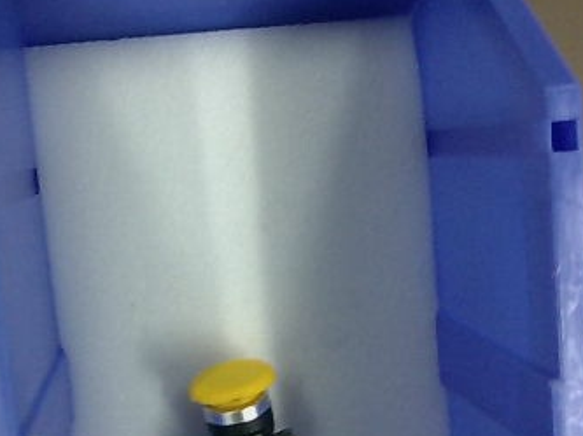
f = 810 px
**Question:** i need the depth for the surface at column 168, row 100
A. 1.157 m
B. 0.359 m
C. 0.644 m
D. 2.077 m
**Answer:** B

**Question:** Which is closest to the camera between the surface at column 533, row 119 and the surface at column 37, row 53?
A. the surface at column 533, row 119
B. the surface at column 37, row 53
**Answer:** A

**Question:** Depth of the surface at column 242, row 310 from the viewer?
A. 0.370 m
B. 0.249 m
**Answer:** A

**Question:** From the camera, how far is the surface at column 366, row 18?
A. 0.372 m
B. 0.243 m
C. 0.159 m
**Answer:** A

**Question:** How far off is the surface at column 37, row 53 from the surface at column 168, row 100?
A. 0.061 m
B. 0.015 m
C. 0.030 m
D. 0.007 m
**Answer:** A

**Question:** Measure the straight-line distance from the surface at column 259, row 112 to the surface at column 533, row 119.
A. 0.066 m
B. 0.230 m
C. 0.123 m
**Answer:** C

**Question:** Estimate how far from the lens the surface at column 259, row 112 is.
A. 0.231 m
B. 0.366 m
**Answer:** B

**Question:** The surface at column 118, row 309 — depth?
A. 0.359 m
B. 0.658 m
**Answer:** A

